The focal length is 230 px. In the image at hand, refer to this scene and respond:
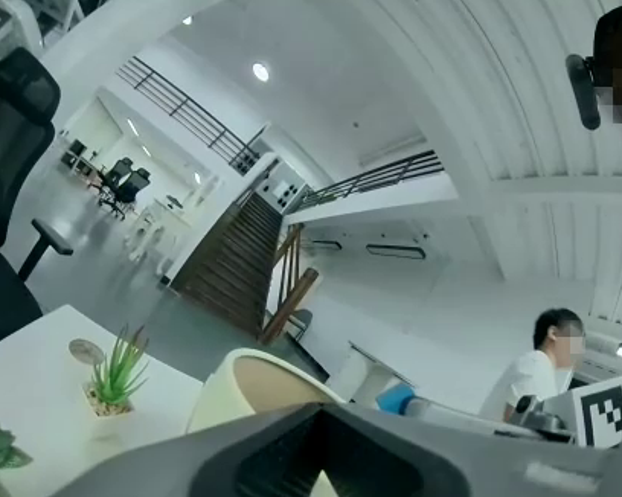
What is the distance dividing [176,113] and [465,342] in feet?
21.98

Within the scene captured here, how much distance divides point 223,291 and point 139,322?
5.189ft

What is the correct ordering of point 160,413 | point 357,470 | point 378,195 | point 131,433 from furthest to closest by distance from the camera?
point 378,195
point 160,413
point 131,433
point 357,470

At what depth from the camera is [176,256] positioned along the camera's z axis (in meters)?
2.55

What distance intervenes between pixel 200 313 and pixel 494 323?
3.27 meters

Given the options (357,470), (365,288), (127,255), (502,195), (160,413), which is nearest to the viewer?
(357,470)

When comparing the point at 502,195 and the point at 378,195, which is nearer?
the point at 502,195

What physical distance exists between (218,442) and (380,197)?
124.72 inches

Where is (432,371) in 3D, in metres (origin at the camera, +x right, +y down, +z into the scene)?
(1.343, 1.310, 2.105)

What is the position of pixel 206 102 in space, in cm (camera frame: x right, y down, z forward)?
(-238.2, -344.5, 482.4)

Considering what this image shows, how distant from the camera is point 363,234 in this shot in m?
3.96

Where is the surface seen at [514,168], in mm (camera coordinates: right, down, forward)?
(1589, -704, 1464)

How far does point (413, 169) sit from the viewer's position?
3.00 metres

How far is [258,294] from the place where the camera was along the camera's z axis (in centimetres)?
343.4

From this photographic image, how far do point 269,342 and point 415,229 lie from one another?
2.51 m

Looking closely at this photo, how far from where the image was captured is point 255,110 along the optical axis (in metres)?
5.46

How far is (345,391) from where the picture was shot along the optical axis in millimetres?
2301

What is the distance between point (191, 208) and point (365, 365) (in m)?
2.99

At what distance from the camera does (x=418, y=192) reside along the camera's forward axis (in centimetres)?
240.6

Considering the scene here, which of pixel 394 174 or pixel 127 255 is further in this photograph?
pixel 394 174

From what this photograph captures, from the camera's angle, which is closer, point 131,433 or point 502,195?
point 131,433

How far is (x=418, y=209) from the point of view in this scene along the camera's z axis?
2.34m

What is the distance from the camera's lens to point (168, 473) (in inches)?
1.46
